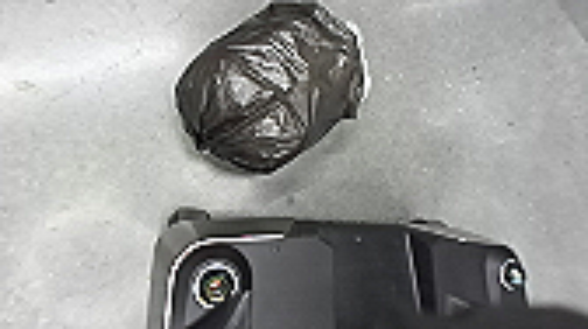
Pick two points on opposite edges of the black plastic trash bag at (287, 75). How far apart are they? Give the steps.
True span ≈ 35.2 cm
Opposite edges: (195, 138), (355, 31)
Span in pixels = √((355 - 195)² + (138 - 31)²) = 192 px
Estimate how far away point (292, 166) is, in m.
0.779
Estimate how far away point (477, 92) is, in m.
1.060
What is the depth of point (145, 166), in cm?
66.8
